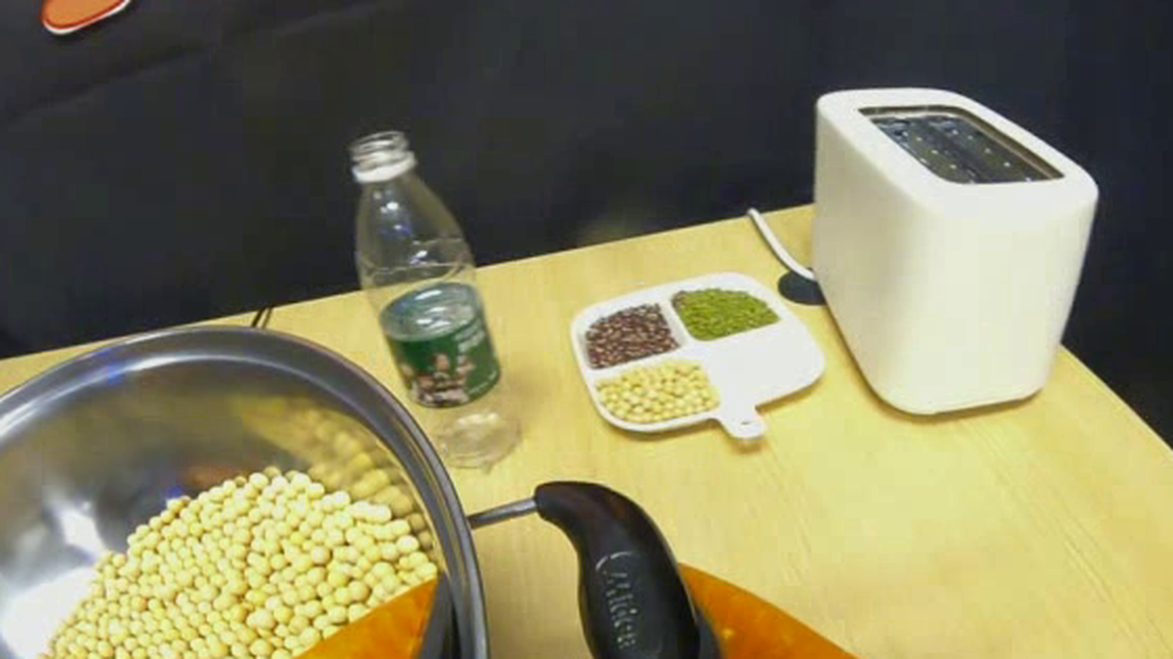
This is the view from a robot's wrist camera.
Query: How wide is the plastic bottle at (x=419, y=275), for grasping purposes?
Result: 0.056 meters
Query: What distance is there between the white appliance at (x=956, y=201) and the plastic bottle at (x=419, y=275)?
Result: 0.274 meters
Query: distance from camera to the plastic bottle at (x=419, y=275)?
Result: 0.335 meters
